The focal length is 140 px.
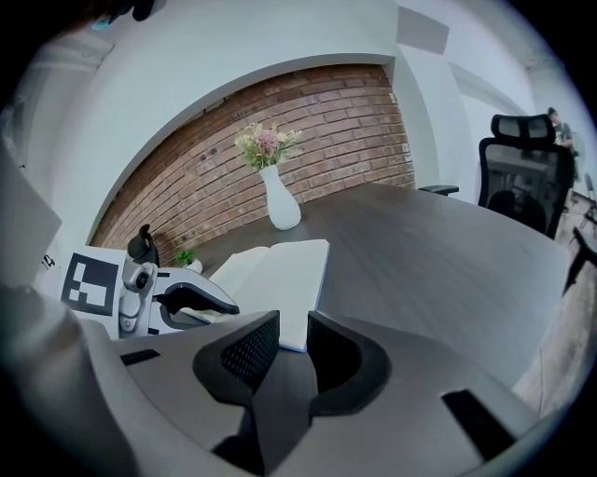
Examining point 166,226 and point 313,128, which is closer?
point 313,128

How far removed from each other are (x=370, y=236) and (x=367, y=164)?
64.4 cm

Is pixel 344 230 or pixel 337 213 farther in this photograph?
pixel 337 213

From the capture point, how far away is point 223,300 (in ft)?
0.542

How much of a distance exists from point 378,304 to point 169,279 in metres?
0.253

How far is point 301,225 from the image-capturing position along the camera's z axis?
0.448m

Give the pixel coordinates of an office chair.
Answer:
(522, 171)

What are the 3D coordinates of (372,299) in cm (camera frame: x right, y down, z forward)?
(9.4, 6.7, 14.8)

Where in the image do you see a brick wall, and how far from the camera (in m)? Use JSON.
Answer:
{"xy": [307, 129], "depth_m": 0.599}

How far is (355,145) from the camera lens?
2.069ft

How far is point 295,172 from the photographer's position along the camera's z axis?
0.688 metres

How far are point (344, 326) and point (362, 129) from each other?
904 millimetres

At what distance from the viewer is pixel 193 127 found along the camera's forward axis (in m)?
0.544

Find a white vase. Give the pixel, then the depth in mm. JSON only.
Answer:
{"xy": [283, 210], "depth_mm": 436}

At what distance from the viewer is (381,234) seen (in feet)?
0.822

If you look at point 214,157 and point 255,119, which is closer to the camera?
point 255,119

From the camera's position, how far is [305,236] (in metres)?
0.371

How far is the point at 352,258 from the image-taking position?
0.740 feet

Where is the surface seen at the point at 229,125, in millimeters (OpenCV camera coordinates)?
(-336, -611, 566)

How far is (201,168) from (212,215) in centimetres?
27.9
